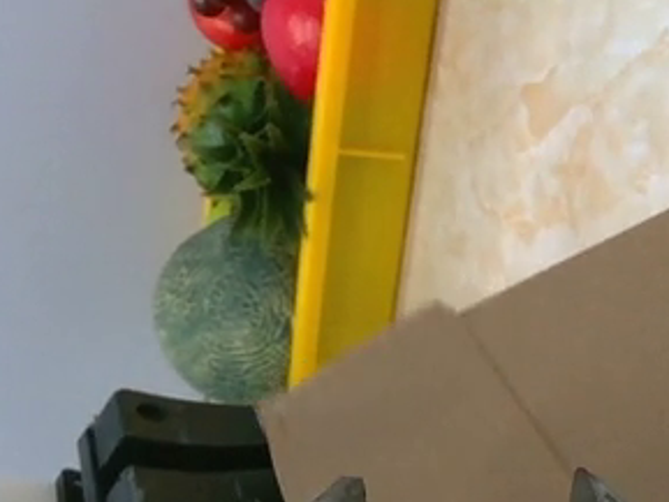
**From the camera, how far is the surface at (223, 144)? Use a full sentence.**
The surface at (223, 144) lies at roughly 0.531 m from the camera.

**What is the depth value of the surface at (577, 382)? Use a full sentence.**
The surface at (577, 382) lies at roughly 0.184 m from the camera.

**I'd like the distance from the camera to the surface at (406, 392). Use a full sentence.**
Looking through the camera, the surface at (406, 392) is about 0.196 m away.

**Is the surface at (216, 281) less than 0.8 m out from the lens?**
yes

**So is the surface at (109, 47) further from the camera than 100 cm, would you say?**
no

